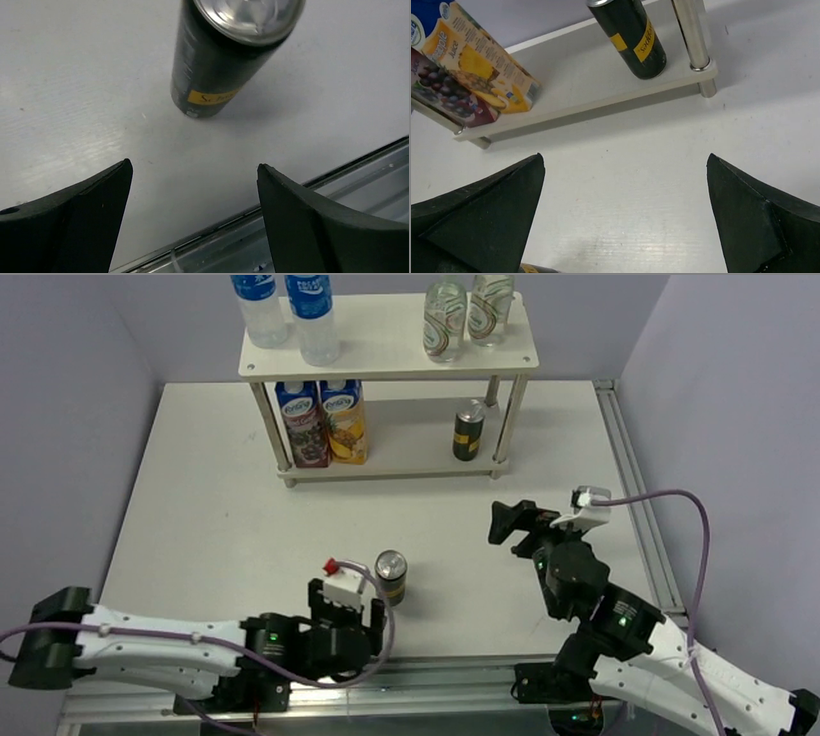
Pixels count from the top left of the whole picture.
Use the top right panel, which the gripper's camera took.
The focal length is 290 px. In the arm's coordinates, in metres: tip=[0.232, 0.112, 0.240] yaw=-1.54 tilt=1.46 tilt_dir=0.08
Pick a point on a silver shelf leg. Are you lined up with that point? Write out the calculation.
Silver shelf leg: at (686, 13)
Where the gripper would land if lowered straight down: (711, 244)
Offset right in the image ≈ 0.032 m (measured in the arm's xy plane; from this camera angle, the point appears left of the landing spot)
Offset up in the image ≈ 0.214 m
Image right, in the arm's axes = (cos(yaw), sin(yaw)) = (cos(-1.54), sin(-1.54)) = (0.031, -1.000)
Image up, in the arm's axes = (-sin(yaw), cos(yaw)) = (1.000, 0.031)
Move = offset right * image right + offset up * image up = 0.032 * (0.031, -1.000) + 0.214 * (1.000, 0.031) = (0.215, -0.025) m
New position = tip + move = (0.232, 0.112) + (0.215, -0.025) = (0.447, 0.087) m
Length of the move = sqrt(0.215^2 + (-0.025)^2) = 0.216 m
Lined up (within 0.02 m)? 0.216 >= 0.02, so no
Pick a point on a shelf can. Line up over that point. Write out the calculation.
Shelf can: at (628, 28)
Where the gripper would land if lowered straight down: (711, 244)
Offset right in the image ≈ -0.035 m
Offset up in the image ≈ 0.212 m
Image right, in the arm's axes = (cos(yaw), sin(yaw)) = (cos(-1.54), sin(-1.54)) = (0.031, -1.000)
Image up, in the arm's axes = (-sin(yaw), cos(yaw)) = (1.000, 0.031)
Move = offset right * image right + offset up * image up = -0.035 * (0.031, -1.000) + 0.212 * (1.000, 0.031) = (0.211, 0.042) m
New position = tip + move = (0.232, 0.112) + (0.211, 0.042) = (0.443, 0.154) m
Length of the move = sqrt(0.211^2 + 0.042^2) = 0.215 m
Lined up before the move (within 0.02 m)? 0.215 >= 0.02, so no
